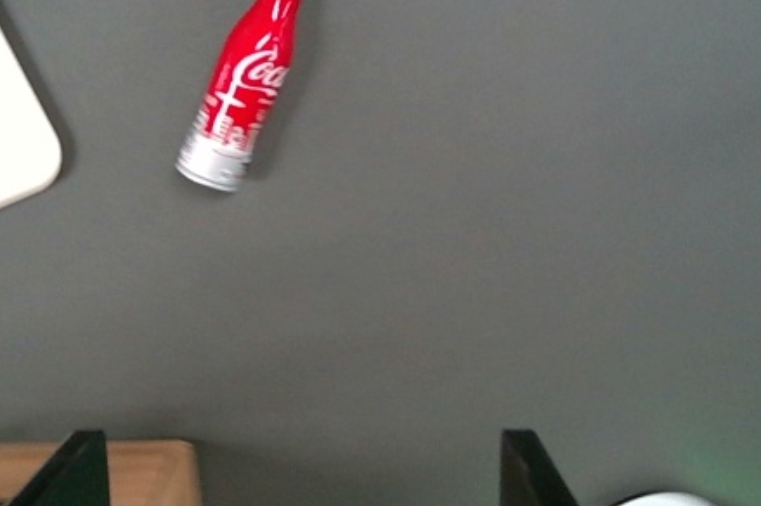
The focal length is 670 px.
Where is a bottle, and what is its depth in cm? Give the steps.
Location: (255, 56)
Endpoints: (221, 56), (282, 81)
Apparent size = sqrt((282 - 221)^2 + (81 - 56)^2) = 66 px
Actual size: about 4.9 cm
Depth = focal length * actual size / apparent size = 670 * 4.9 / 66 = 49.7 cm
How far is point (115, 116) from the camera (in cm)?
55.1
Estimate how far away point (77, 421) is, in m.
0.630
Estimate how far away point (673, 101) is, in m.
0.563
